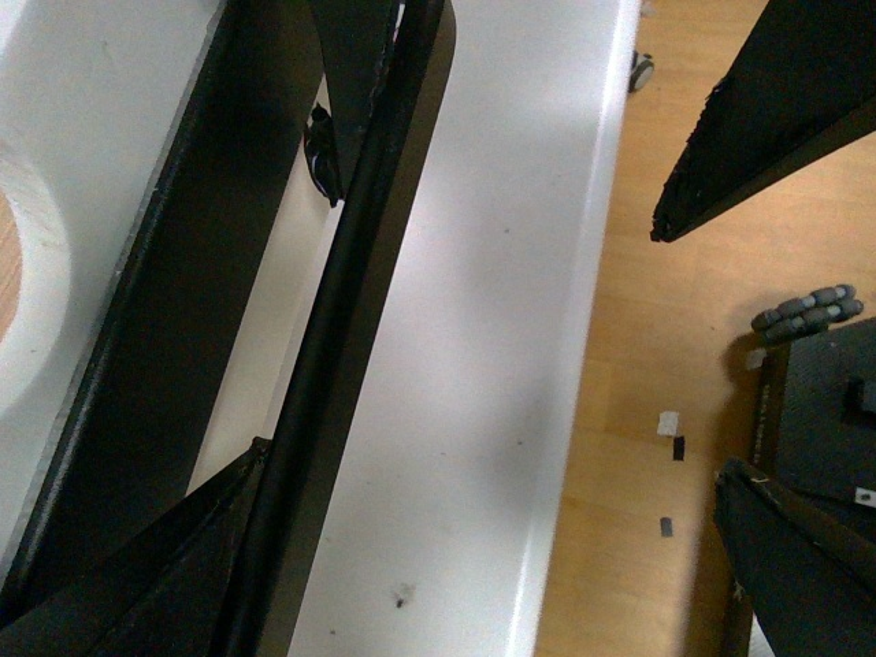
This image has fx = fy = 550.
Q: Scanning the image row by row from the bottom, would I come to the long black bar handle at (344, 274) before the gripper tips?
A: no
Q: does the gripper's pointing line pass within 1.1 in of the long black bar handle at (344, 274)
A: no
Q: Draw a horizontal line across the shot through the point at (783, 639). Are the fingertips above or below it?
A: above
